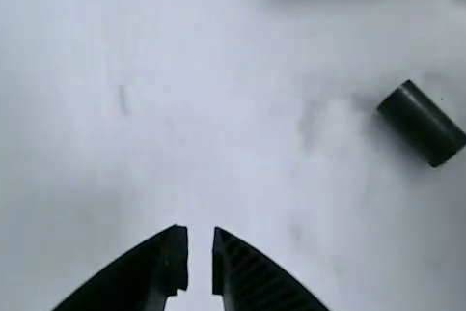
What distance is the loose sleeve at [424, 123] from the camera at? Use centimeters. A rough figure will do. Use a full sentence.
The loose sleeve at [424, 123] is at a depth of 17 centimeters.
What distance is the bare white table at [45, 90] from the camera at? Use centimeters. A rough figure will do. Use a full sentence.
The bare white table at [45, 90] is at a depth of 23 centimeters.
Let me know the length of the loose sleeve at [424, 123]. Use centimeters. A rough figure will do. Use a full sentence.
At its longest, the loose sleeve at [424, 123] measures roughly 3 centimeters.
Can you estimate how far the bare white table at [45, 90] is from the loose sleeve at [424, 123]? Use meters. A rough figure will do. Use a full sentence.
The distance from the loose sleeve at [424, 123] to the bare white table at [45, 90] is 0.18 meters.
